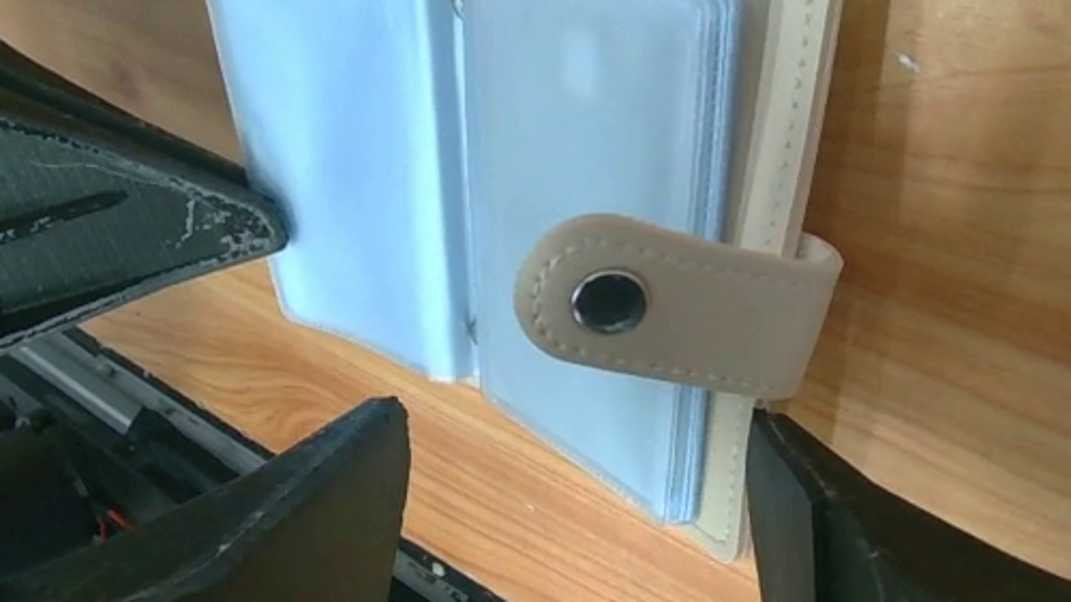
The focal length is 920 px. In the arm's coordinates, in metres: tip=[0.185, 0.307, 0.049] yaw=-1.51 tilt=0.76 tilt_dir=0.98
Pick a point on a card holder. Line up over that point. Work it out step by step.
Card holder: pixel (710, 243)
Spot straight below the gripper: (637, 379)
Gap right in the image ≈ 0.021 m
Gap up in the image ≈ 0.034 m
Image right, in the arm's axes = (cos(yaw), sin(yaw)) = (cos(-1.51), sin(-1.51)) = (0.061, -0.998)
Image up, in the arm's axes = (-sin(yaw), cos(yaw)) = (0.998, 0.061)
Move = gap right * image right + gap up * image up = 0.021 * (0.061, -0.998) + 0.034 * (0.998, 0.061) = (0.035, -0.019) m
Target = tip + move = (0.185, 0.307) + (0.035, -0.019) = (0.220, 0.288) m
Length of the move = sqrt(0.035^2 + (-0.019)^2) = 0.040 m
Lined up before the move (within 0.02 m)? 0.040 >= 0.02, so no
